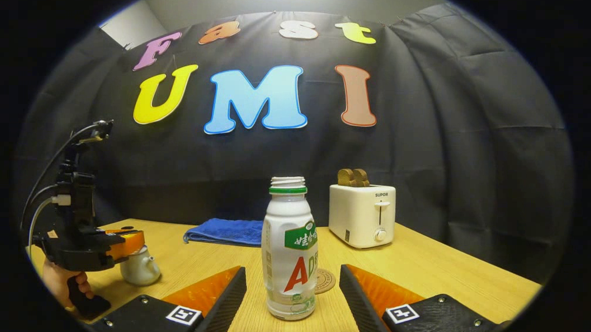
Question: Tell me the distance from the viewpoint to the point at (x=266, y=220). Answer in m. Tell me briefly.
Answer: The estimated depth of the point at (x=266, y=220) from the camera is 0.159 m.

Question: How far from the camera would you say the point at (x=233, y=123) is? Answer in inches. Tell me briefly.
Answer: Along the camera's viewing axis, the point at (x=233, y=123) is 21.0 in out.

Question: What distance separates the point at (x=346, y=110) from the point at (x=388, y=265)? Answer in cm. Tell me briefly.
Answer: The Euclidean distance from the point at (x=346, y=110) to the point at (x=388, y=265) measures 52.5 cm.

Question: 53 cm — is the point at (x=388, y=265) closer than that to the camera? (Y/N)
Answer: Y

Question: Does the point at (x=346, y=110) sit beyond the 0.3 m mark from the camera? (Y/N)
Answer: Y

